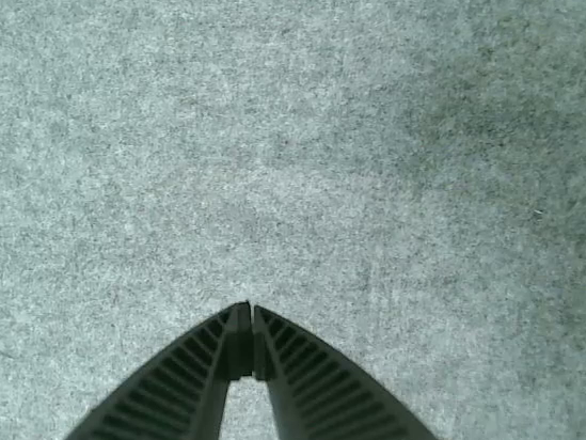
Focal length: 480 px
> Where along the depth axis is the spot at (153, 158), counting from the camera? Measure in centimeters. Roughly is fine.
28
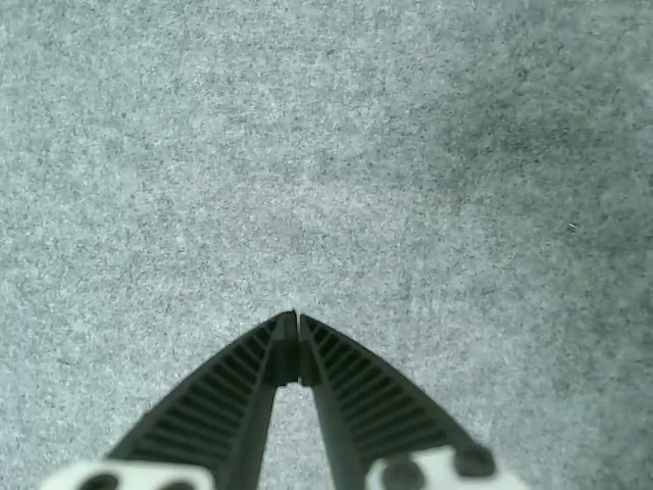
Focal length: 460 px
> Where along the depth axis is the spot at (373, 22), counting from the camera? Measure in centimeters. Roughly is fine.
26
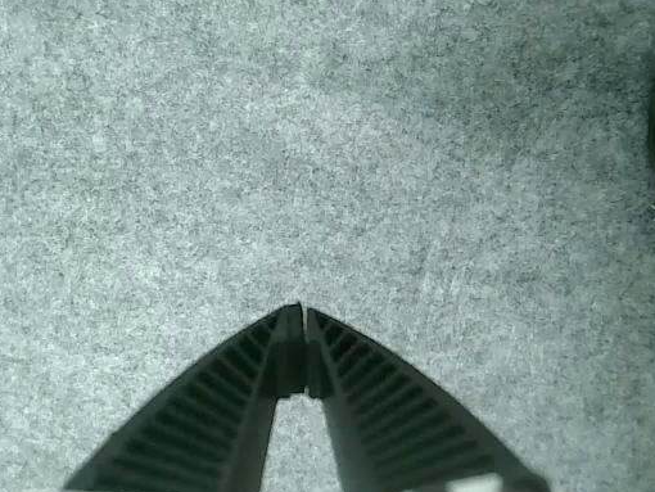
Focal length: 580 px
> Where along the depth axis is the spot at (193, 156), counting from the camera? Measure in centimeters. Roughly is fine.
23
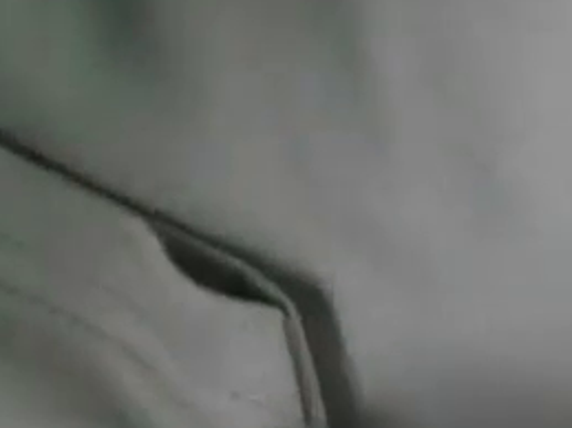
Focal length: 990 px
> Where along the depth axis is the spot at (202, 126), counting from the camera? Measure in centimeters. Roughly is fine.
14
